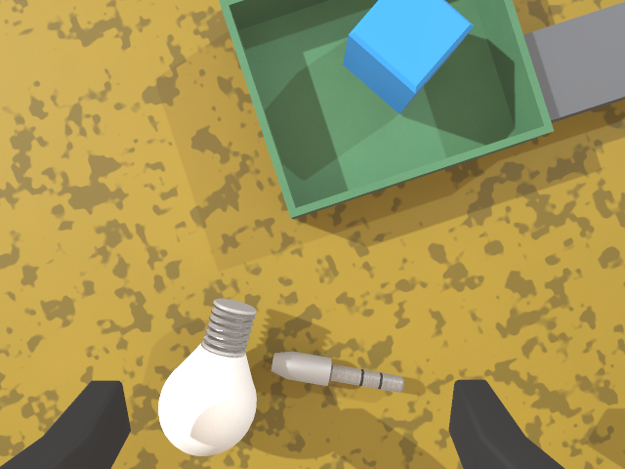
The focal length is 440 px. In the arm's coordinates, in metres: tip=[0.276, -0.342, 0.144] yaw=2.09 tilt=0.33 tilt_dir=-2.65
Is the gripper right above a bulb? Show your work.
Bulb: pixel (212, 386)
Where the gripper would land: (294, 360)
Error right in the picture ≈ -0.027 m
Error up in the picture ≈ -0.002 m
Picture right, in the arm's axes = (cos(yaw), sin(yaw)) = (cos(2.09), sin(2.09)) = (-0.496, 0.868)
Picture up, in the arm's axes = (-sin(yaw), cos(yaw)) = (-0.868, -0.496)
Move = error right * picture right + error up * picture up = -0.027 * (-0.496, 0.868) + (-0.002) * (-0.868, -0.496) = (0.015, -0.022) m
Goal = tip + move = (0.276, -0.342) + (0.015, -0.022) = (0.291, -0.364) m
Length of the move = sqrt(0.015^2 + (-0.022)^2) = 0.027 m
Lined up (within 0.02 m)? 0.027 >= 0.02, so no
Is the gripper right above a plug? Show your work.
Plug: pixel (323, 371)
Where the gripper would land: (294, 360)
Error right in the picture ≈ 0.011 m
Error up in the picture ≈ -0.004 m
Picture right, in the arm's axes = (cos(yaw), sin(yaw)) = (cos(2.09), sin(2.09)) = (-0.496, 0.868)
Picture up, in the arm's axes = (-sin(yaw), cos(yaw)) = (-0.868, -0.496)
Move = error right * picture right + error up * picture up = 0.011 * (-0.496, 0.868) + (-0.004) * (-0.868, -0.496) = (-0.002, 0.012) m
Goal = tip + move = (0.276, -0.342) + (-0.002, 0.012) = (0.274, -0.330) m
Length of the move = sqrt((-0.002)^2 + 0.012^2) = 0.012 m
Lined up (within 0.02 m)? 0.012 < 0.02, so yes
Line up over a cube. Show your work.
Cube: pixel (403, 46)
Where the gripper would land: (294, 360)
Error right in the picture ≈ 0.039 m
Error up in the picture ≈ 0.112 m
Picture right, in the arm's axes = (cos(yaw), sin(yaw)) = (cos(2.09), sin(2.09)) = (-0.496, 0.868)
Picture up, in the arm's axes = (-sin(yaw), cos(yaw)) = (-0.868, -0.496)
Move = error right * picture right + error up * picture up = 0.039 * (-0.496, 0.868) + 0.112 * (-0.868, -0.496) = (-0.117, -0.022) m
Goal = tip + move = (0.276, -0.342) + (-0.117, -0.022) = (0.159, -0.364) m
Length of the move = sqrt((-0.117)^2 + (-0.022)^2) = 0.119 m
Already lined up (within 0.02 m)? 0.119 >= 0.02, so no
